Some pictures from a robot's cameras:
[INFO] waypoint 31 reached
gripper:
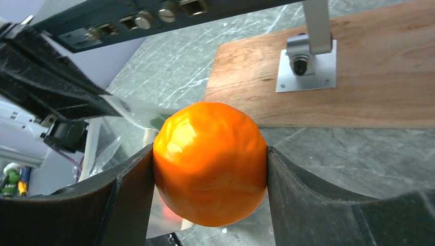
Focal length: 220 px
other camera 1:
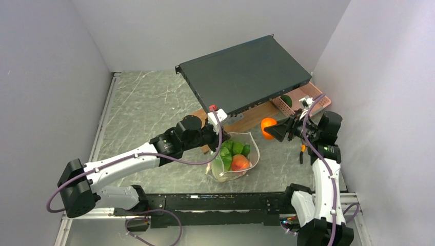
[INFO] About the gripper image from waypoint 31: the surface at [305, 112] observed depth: 0.366 metres.
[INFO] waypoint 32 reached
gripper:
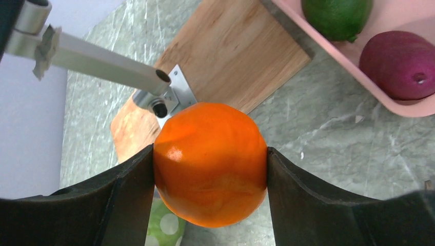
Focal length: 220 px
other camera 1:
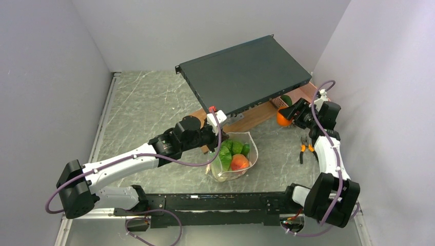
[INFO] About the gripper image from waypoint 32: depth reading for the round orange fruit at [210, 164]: 0.115 metres.
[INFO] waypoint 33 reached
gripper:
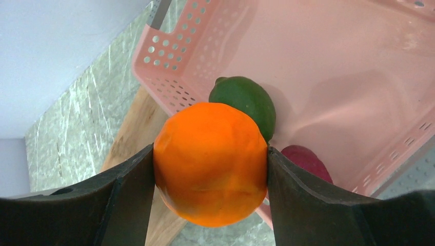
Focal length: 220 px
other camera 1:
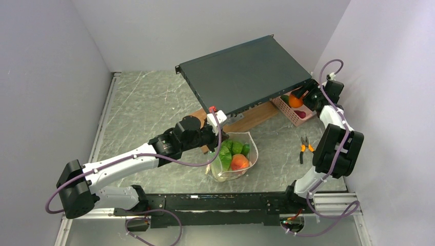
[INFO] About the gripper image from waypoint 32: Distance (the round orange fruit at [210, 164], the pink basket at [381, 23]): 0.244 metres.
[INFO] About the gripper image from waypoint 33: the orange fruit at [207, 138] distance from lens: 0.118 metres.
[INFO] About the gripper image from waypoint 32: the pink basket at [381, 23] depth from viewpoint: 0.231 metres.
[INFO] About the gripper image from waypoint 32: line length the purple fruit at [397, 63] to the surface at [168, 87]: 0.330 metres.
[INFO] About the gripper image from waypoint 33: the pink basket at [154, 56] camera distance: 0.295 metres.
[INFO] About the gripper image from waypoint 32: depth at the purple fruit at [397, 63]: 0.159 metres.
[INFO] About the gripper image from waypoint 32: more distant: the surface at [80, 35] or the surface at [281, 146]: The surface at [80, 35].
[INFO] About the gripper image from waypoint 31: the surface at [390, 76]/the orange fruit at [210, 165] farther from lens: The surface at [390, 76].
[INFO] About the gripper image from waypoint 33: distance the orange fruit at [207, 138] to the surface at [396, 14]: 0.209 metres.
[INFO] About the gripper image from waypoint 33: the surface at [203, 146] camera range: 0.116 metres.
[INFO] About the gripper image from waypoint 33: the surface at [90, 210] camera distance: 0.069 metres.
